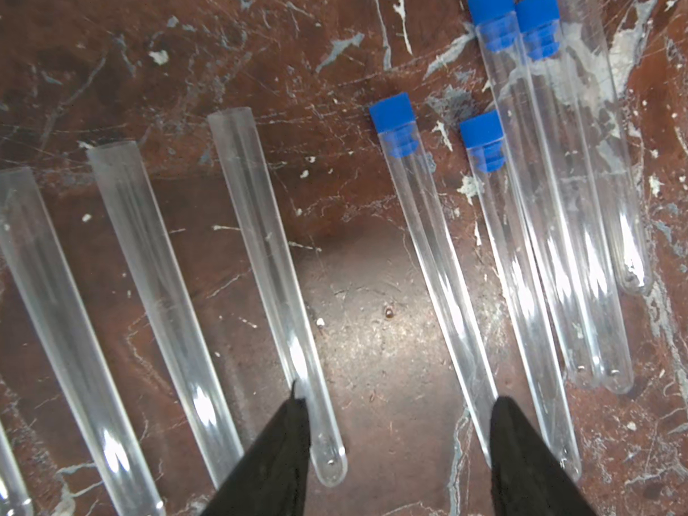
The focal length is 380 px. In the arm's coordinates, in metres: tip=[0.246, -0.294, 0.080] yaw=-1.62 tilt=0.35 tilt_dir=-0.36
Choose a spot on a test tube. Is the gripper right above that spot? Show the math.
Test tube: pixel (7, 190)
Where the gripper would land: (380, 306)
Error right in the picture ≈ -0.138 m
Error up in the picture ≈ 0.049 m
Picture right, in the arm's axes = (cos(yaw), sin(yaw)) = (cos(-1.62), sin(-1.62)) = (-0.049, -0.999)
Picture up, in the arm's axes = (-sin(yaw), cos(yaw)) = (0.999, -0.049)
Move = error right * picture right + error up * picture up = -0.138 * (-0.049, -0.999) + 0.049 * (0.999, -0.049) = (0.056, 0.135) m
New position = tip + move = (0.246, -0.294) + (0.056, 0.135) = (0.302, -0.159) m
Distance to move = sqrt(0.056^2 + 0.135^2) = 0.146 m
Lined up (within 0.02 m)? 0.146 >= 0.02, so no
